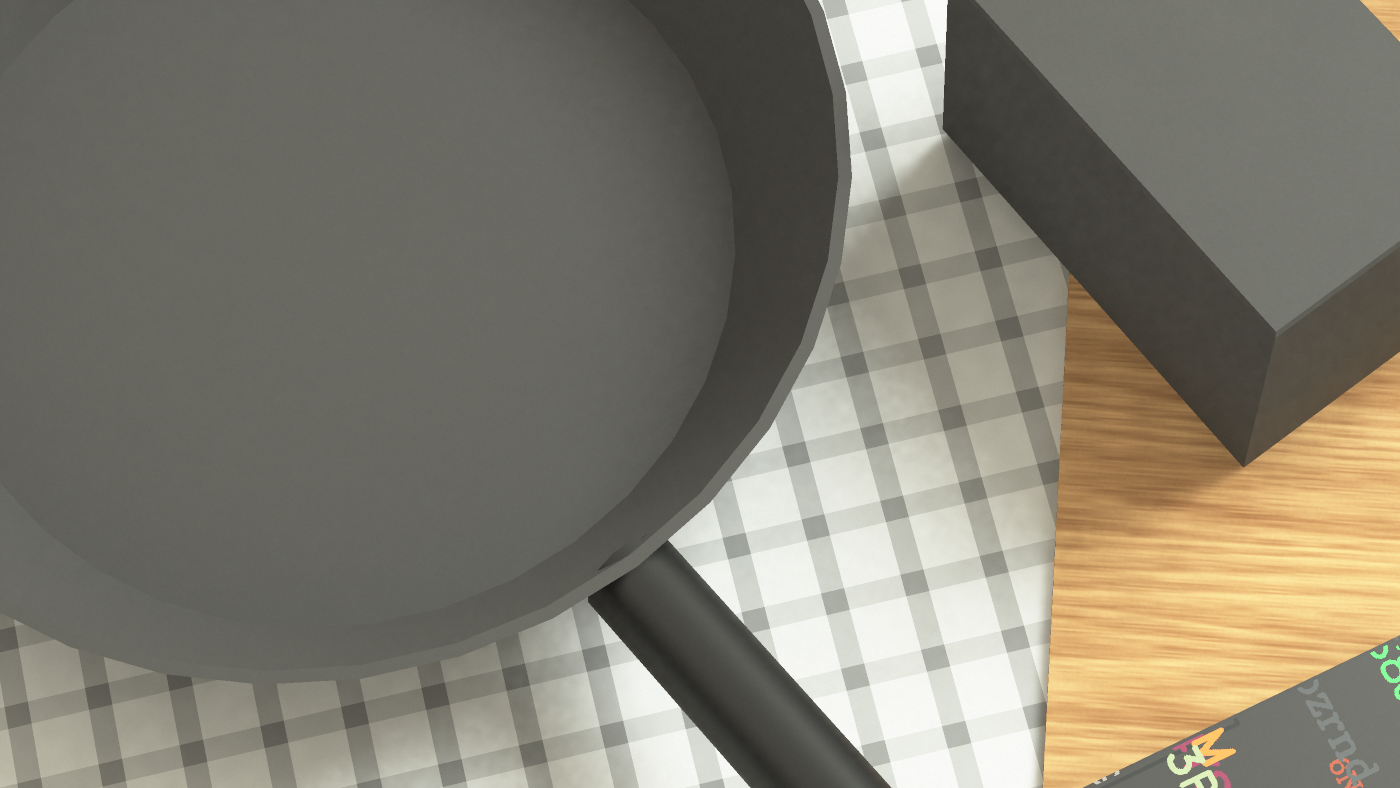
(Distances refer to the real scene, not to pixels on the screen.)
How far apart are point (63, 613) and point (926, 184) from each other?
223 millimetres

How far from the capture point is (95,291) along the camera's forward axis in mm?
857

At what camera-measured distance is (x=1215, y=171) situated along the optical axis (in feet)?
2.550

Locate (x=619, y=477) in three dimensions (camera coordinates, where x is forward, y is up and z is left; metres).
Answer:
(0.833, -0.019, 0.018)

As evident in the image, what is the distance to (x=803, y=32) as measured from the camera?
83.3cm

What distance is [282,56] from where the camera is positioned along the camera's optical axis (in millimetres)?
879

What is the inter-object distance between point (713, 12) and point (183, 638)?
0.628 ft

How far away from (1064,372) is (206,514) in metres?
0.196

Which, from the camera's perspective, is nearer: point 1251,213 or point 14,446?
point 1251,213

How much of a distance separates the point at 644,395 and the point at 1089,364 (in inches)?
3.97

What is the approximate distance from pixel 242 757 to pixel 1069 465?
0.637 ft

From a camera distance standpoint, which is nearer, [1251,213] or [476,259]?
[1251,213]

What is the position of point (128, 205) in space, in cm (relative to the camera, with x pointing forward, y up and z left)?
(86.5, 4.4, 13.3)

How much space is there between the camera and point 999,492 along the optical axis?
0.832 m

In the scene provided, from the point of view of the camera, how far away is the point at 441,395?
84.3 cm

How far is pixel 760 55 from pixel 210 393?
5.78 inches

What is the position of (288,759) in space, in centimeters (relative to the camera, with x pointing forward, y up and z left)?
(81.5, -8.0, 9.0)

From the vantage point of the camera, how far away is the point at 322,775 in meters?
0.813

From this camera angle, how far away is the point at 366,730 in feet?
2.680

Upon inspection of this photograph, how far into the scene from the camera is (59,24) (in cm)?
88.5
